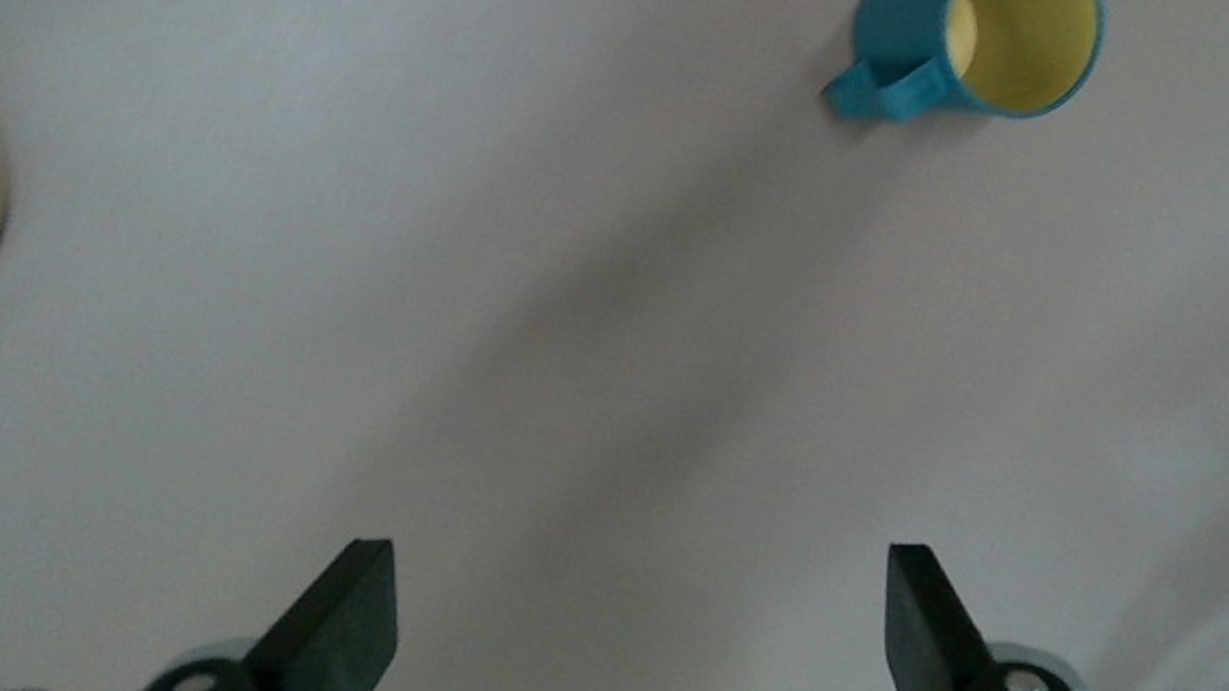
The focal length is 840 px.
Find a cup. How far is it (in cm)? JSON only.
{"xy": [986, 24], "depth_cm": 43.1}
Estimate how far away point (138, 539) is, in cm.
37.9
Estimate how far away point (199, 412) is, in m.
0.377
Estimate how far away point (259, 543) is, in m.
0.394
